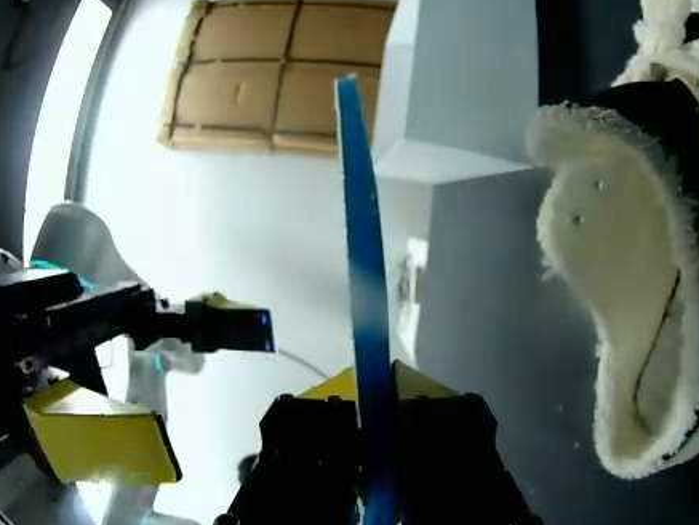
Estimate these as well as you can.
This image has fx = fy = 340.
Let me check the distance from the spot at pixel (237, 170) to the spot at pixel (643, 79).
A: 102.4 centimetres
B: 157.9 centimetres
B

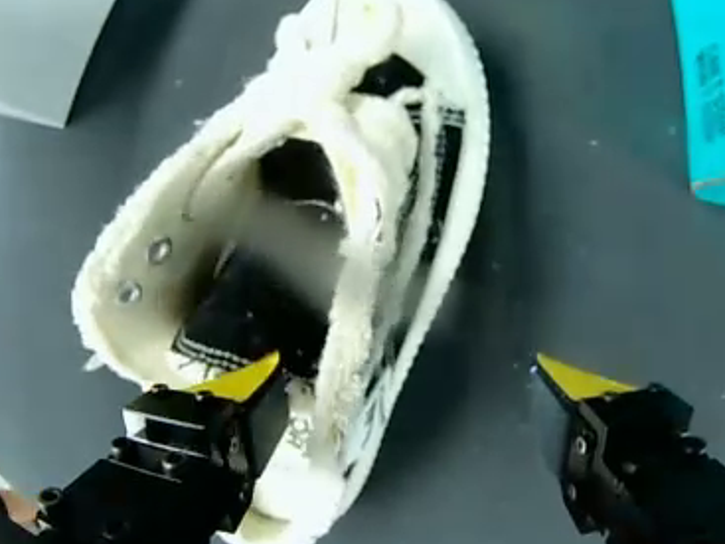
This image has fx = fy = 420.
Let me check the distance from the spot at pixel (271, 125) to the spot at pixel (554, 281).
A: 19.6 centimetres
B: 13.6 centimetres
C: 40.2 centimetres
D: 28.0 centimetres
B

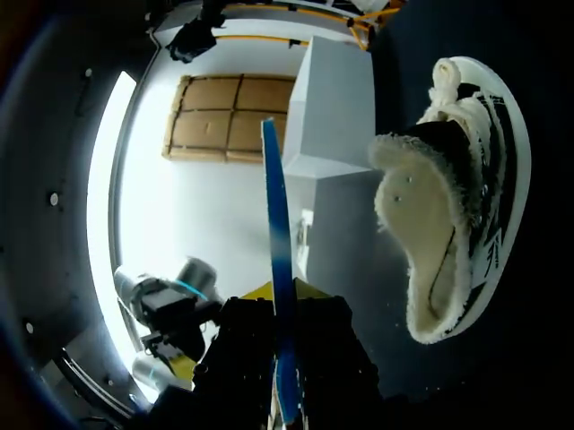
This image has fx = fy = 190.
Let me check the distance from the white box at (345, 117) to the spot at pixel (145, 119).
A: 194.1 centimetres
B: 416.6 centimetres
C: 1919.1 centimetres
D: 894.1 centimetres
A

